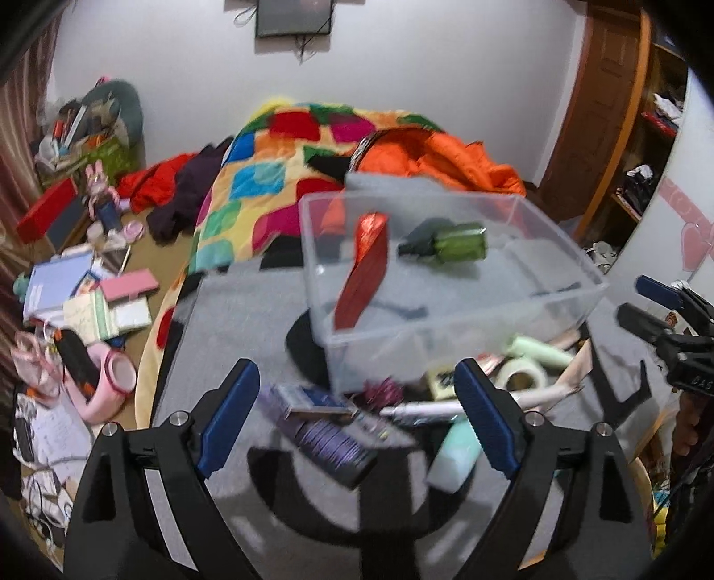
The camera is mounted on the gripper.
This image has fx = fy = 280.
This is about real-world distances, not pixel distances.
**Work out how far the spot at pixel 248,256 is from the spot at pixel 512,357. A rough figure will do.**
Approx. 39 centimeters.

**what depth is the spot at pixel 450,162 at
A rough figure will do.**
Approx. 46 centimeters.

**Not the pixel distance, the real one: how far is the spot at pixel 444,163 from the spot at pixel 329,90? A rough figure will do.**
Approx. 128 centimeters.

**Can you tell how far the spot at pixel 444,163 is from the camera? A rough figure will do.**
Approx. 47 centimeters.

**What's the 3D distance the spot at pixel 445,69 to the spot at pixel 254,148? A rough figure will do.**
Approx. 146 centimeters.

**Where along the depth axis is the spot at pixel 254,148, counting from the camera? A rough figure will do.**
Approx. 61 centimeters.

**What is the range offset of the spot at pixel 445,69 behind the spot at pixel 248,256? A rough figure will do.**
Approx. 83 centimeters.

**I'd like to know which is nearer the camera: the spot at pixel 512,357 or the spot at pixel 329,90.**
The spot at pixel 512,357.

